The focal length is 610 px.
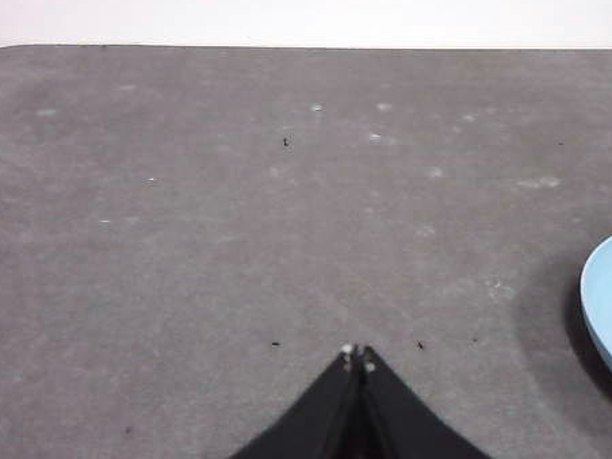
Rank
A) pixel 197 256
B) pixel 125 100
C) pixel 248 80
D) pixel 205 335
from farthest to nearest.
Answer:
pixel 248 80, pixel 125 100, pixel 197 256, pixel 205 335

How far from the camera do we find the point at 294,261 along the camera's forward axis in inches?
14.48

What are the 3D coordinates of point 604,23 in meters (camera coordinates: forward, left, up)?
(0.750, -0.373, 0.258)

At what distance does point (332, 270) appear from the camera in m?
0.361

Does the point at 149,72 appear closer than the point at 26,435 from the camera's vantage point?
No

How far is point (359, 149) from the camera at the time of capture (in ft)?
1.653

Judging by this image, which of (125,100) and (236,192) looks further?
(125,100)

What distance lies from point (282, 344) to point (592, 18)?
65.5 cm

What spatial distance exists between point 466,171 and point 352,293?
0.181m

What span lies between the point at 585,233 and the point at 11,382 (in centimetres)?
34.1

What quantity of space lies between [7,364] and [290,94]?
391mm

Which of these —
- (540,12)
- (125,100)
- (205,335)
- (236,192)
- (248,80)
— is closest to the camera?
(205,335)

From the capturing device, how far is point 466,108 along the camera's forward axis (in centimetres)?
58.5

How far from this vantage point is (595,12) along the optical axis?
74.2 centimetres

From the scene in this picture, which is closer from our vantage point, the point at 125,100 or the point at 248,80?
the point at 125,100

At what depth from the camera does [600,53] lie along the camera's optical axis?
2.455 feet

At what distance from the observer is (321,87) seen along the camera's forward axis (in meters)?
0.633

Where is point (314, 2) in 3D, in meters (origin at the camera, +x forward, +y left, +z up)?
(0.731, -0.011, 0.267)

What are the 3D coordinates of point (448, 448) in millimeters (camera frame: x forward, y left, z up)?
(85, -20, -31)

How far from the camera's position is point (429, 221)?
0.408m

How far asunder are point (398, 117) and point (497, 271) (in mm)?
246

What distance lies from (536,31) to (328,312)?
584 mm

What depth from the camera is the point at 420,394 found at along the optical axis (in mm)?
277
